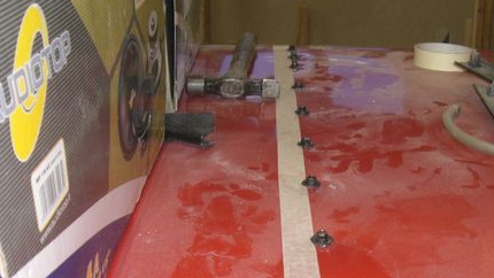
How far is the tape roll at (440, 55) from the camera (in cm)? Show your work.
Edges: (413, 51), (472, 55)
Real size ~ 8.5 cm
Apparent size = sqrt((472 - 413)**2 + (55 - 51)**2) = 59 px
Focal length ~ 810 px
Depth = focal length * real size / apparent size = 810 * 8.5 / 59 = 116.7 cm
